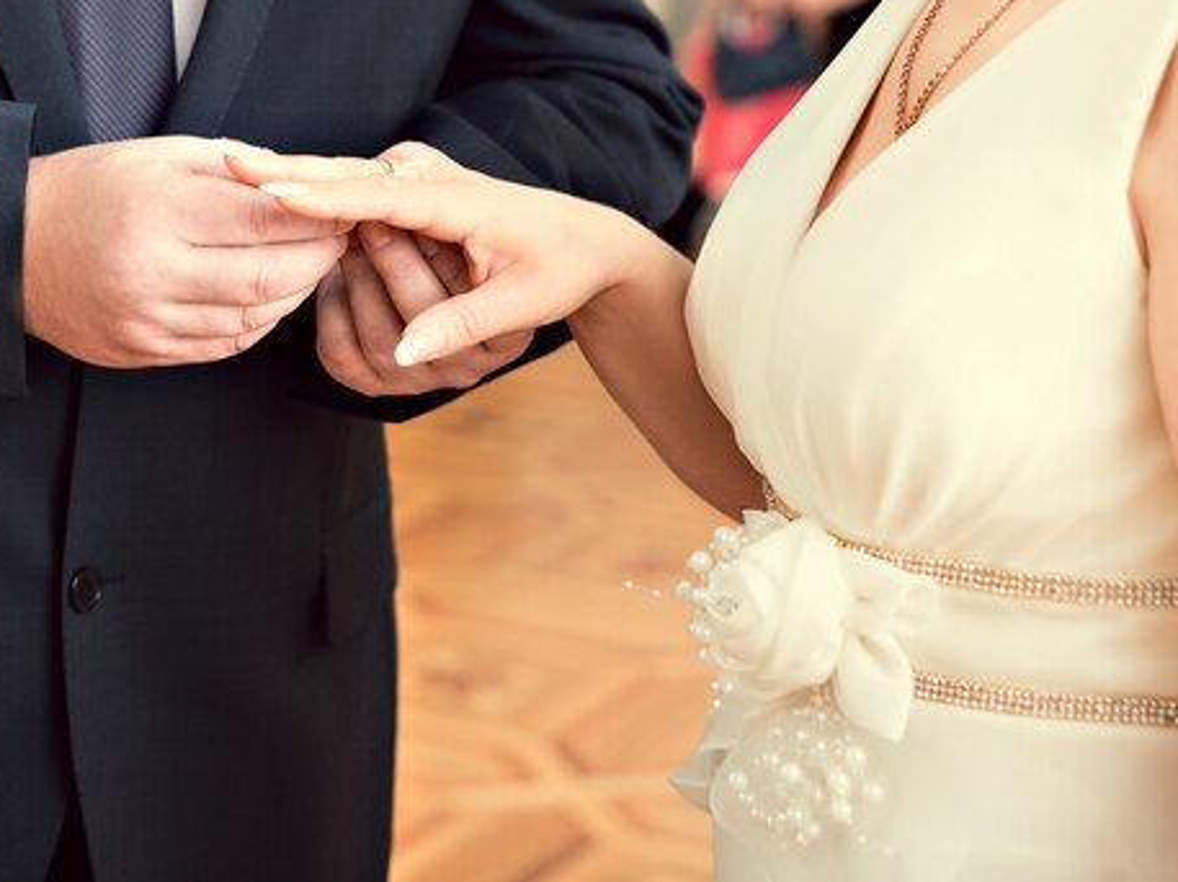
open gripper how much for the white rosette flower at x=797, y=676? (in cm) Maybe 9 centimetres.
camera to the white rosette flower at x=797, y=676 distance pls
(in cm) 139 centimetres or so.
